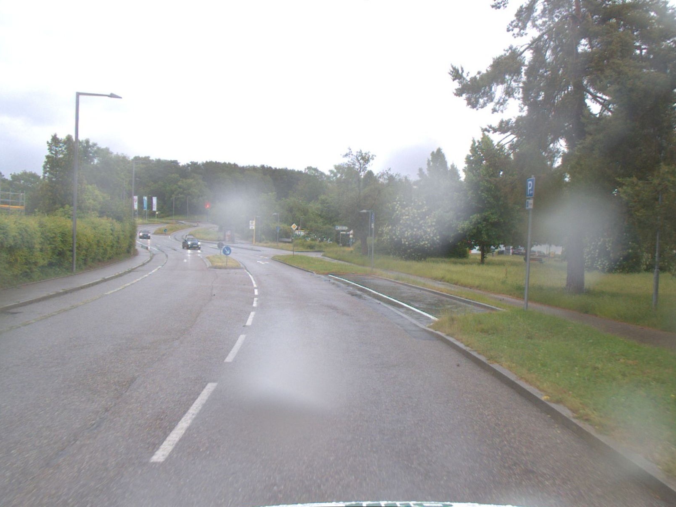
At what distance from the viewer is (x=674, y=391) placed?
7.13 meters

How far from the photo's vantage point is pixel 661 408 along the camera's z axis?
246 inches

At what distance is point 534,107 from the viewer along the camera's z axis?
22625 millimetres

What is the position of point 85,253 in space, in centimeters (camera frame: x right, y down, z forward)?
(-1360, 0, 3734)

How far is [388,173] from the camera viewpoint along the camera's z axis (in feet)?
185

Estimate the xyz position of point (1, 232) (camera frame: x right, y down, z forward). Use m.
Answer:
(-10.63, -0.64, 21.98)

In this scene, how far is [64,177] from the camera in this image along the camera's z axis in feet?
143

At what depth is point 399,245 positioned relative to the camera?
5093 cm

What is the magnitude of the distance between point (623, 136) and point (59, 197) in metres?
37.1

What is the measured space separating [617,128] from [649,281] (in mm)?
20184

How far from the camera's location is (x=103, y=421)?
20.5 feet

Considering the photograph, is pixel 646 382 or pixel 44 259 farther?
pixel 44 259

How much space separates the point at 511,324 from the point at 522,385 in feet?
16.9

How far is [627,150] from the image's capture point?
15.2m

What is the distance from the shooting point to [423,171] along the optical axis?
202ft

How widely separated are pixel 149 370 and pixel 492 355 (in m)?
4.50

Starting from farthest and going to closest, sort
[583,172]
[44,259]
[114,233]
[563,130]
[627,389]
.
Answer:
1. [114,233]
2. [44,259]
3. [563,130]
4. [583,172]
5. [627,389]

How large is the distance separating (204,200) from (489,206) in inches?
794

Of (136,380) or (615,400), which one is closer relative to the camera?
(615,400)

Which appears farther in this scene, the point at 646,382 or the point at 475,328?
the point at 475,328

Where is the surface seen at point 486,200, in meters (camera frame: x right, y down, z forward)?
(10.71, -3.68, 48.66)

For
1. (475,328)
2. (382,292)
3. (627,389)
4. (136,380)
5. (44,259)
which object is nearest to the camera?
(627,389)

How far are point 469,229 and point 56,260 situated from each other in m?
28.0
